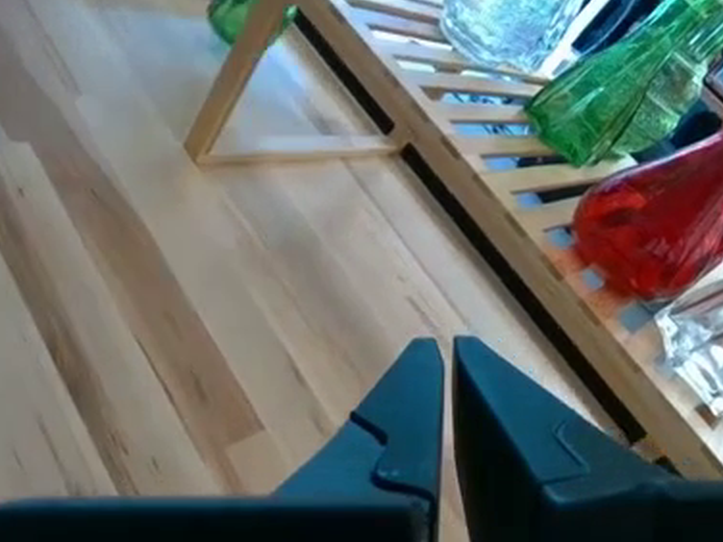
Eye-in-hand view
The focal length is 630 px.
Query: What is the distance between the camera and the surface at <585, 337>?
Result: Roughly 0.29 m from the viewpoint.
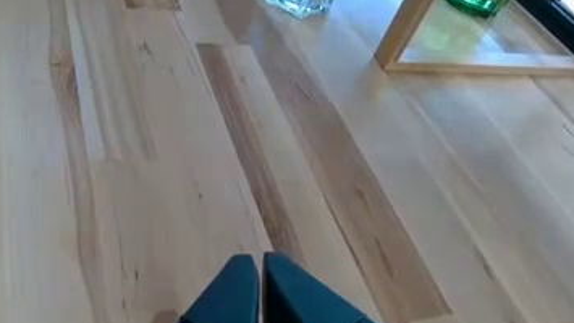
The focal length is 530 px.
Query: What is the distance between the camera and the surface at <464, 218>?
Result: Roughly 0.34 m from the viewpoint.
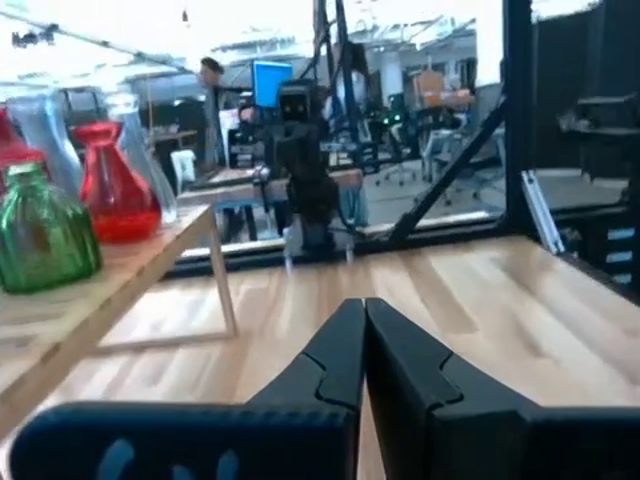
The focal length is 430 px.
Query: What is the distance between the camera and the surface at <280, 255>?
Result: Roughly 0.79 m from the viewpoint.
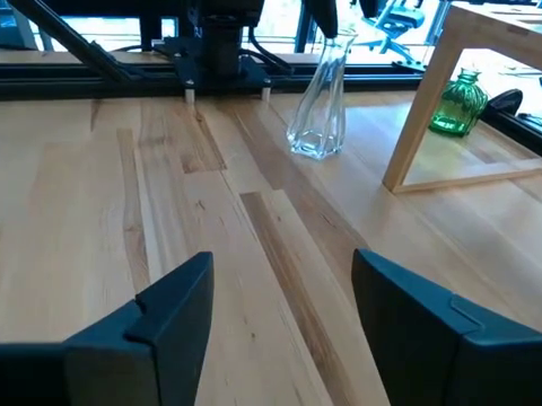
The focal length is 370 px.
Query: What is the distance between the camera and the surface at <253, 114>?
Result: Roughly 0.48 m from the viewpoint.
